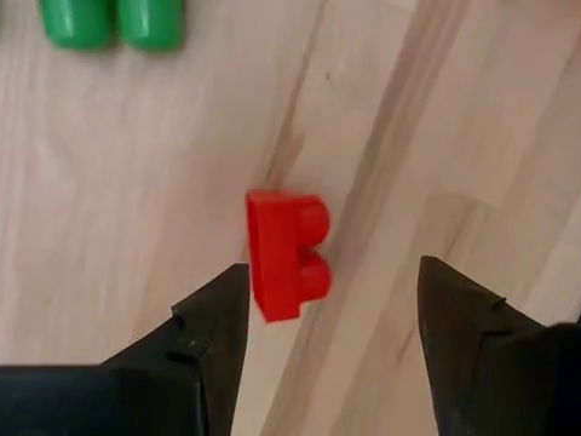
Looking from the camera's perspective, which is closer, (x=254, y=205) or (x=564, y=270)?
(x=254, y=205)

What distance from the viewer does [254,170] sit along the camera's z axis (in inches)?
8.48

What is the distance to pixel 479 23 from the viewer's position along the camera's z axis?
0.22 metres

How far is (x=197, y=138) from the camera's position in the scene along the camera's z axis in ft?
0.68

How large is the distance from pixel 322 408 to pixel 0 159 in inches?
9.51

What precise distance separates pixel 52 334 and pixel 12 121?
0.392 ft

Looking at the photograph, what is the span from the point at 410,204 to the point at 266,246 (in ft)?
0.32

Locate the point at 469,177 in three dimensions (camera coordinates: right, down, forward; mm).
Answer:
(106, -24, 240)

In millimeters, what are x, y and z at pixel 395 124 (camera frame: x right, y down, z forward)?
(58, -52, 224)

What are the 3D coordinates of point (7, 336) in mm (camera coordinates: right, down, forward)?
(-161, 67, 212)

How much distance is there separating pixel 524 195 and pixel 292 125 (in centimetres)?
15.3

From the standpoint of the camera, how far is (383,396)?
26.7 cm

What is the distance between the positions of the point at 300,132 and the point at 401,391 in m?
0.19

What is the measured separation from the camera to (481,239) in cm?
25.1

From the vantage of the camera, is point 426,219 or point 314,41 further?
point 426,219

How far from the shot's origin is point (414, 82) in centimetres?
22.0

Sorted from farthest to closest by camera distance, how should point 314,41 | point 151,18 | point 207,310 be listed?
point 314,41
point 151,18
point 207,310

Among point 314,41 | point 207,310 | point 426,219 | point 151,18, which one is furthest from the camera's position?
point 426,219

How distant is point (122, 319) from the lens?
22.2 cm

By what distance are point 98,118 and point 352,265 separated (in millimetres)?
164

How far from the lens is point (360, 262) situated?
0.24m

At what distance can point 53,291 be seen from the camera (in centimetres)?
21.1
